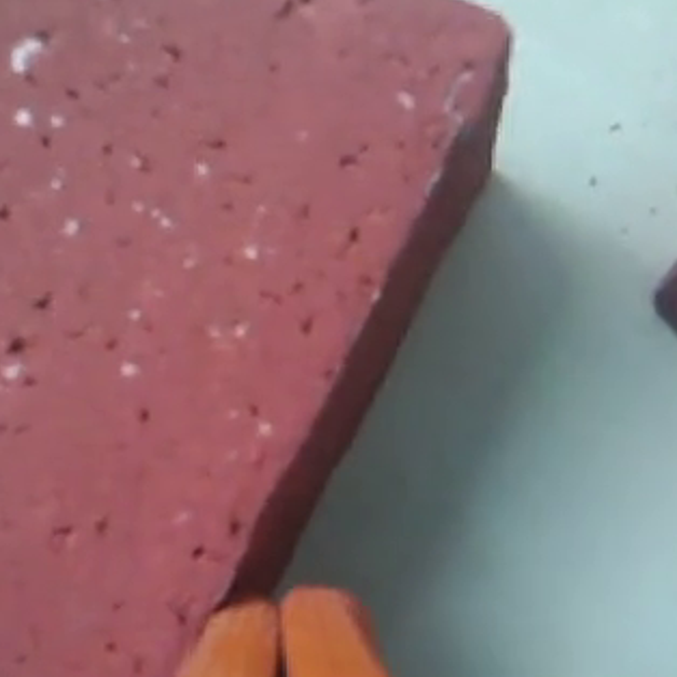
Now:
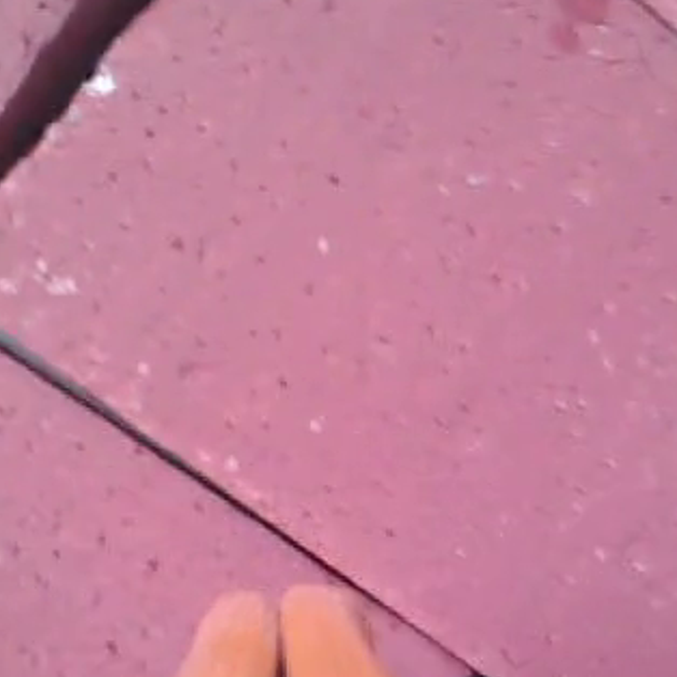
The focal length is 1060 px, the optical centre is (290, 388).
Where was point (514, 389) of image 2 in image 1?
out of view
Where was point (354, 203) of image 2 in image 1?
out of view
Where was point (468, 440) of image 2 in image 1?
out of view
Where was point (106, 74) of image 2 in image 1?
out of view
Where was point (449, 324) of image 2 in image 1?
out of view
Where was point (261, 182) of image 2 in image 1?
out of view
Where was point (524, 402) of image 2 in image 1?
out of view
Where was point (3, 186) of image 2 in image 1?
out of view
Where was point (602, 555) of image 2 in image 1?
out of view
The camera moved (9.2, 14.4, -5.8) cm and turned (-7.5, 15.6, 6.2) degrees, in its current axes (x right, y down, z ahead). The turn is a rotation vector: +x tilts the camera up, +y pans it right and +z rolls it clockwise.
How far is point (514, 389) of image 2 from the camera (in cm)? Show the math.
Match in image 1: out of view, so can't triangulate
Depth by eye ≈ 19.9 cm
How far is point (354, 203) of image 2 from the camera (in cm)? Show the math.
Match in image 1: out of view, so can't triangulate
Depth by eye ≈ 19.4 cm
